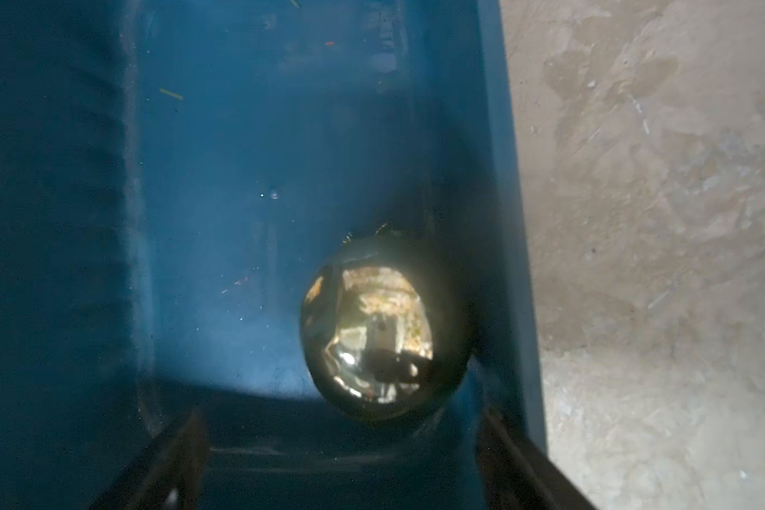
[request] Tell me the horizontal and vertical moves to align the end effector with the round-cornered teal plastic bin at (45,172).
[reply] 11.1 cm to the left and 3.8 cm up, roughly.
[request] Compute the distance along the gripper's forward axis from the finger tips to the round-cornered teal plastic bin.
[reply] That'd be 7.1 cm.
